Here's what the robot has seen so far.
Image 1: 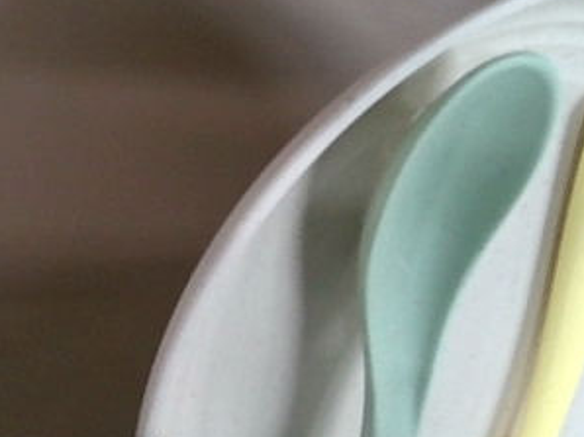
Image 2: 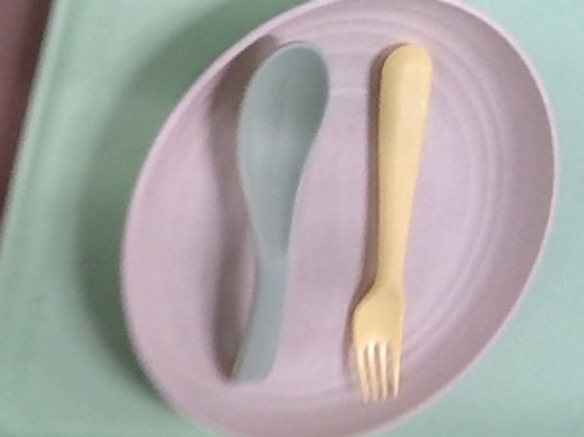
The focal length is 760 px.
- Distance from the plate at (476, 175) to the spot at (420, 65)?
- I'd say 6.8 centimeters.
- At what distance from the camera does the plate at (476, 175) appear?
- Maybe 34.4 centimeters.
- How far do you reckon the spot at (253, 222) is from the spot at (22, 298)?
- Best guess: 9.2 centimeters.
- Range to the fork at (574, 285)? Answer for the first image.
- 19.5 centimeters, roughly.
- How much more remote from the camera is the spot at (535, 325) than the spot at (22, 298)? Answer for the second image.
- Around 13.7 centimeters, I think.
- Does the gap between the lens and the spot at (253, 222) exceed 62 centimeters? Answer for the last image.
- no
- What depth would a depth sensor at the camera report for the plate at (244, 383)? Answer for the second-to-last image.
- Around 15.7 centimeters.
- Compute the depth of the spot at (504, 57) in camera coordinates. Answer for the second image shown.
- The spot at (504, 57) sits about 31.3 centimeters away.
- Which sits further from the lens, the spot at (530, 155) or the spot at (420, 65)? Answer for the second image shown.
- The spot at (530, 155).
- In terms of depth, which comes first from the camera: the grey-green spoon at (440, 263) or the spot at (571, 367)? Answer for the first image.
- The grey-green spoon at (440, 263), I think.
